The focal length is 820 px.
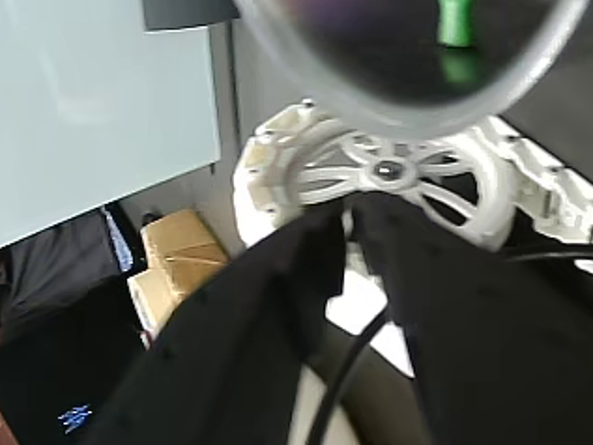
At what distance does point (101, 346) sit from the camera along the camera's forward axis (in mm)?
1181

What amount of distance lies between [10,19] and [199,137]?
0.626 feet

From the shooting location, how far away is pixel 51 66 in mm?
524

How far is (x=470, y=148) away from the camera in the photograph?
0.321 metres

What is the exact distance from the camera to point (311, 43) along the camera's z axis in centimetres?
25.5

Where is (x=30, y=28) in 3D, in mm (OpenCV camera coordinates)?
(-180, -132, 500)

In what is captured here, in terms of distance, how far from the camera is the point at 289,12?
0.264 m

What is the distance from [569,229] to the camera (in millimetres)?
295

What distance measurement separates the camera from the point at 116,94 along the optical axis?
564 millimetres

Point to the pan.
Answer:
(569, 32)

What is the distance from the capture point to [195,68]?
58.5cm

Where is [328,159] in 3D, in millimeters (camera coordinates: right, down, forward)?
(13, -26, 333)
